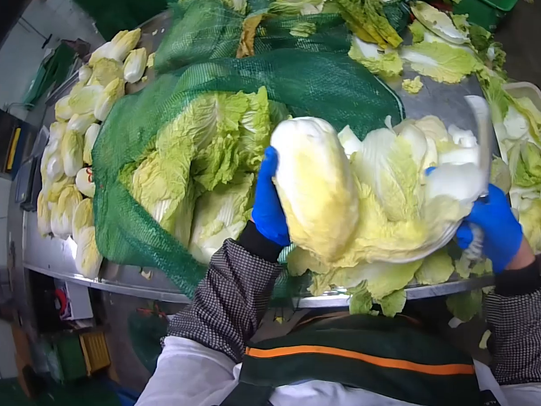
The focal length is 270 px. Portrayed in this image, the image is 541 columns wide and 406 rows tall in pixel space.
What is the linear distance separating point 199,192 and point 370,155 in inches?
13.66

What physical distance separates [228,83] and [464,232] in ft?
1.513

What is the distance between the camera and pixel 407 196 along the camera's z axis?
1.346ft

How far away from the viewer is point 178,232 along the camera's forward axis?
49.6 centimetres

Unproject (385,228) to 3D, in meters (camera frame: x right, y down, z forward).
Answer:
(0.144, 0.033, 0.321)

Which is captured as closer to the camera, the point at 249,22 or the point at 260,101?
the point at 260,101

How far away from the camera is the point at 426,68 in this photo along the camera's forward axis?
1.683 ft

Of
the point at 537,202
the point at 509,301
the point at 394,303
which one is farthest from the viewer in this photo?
the point at 537,202

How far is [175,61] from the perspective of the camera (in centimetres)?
61.9

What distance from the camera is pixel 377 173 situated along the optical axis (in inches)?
16.72

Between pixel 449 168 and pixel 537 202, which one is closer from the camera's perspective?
pixel 449 168

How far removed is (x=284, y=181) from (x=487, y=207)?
0.797 ft

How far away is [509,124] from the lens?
22.86 inches

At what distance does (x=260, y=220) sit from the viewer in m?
0.370

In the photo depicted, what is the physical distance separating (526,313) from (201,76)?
63.9cm

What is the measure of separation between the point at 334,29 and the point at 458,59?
0.323 meters

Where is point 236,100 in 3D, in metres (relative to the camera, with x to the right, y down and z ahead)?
(-0.072, -0.189, 0.489)

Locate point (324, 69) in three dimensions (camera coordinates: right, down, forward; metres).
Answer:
(0.099, -0.275, 0.504)

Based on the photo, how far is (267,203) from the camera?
0.361 m

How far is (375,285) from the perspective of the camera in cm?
45.1

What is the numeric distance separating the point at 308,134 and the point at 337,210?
3.71 inches

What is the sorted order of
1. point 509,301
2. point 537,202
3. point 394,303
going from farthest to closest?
point 537,202
point 394,303
point 509,301
